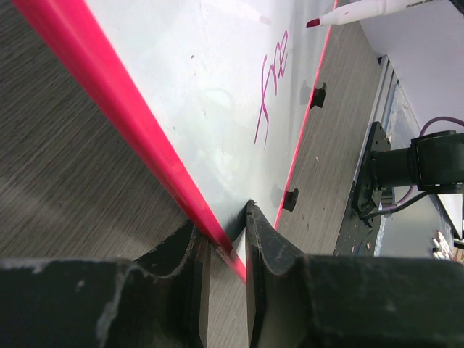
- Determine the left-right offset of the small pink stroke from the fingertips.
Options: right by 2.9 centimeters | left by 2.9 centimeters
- right by 2.9 centimeters
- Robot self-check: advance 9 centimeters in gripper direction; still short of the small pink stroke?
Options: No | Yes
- No
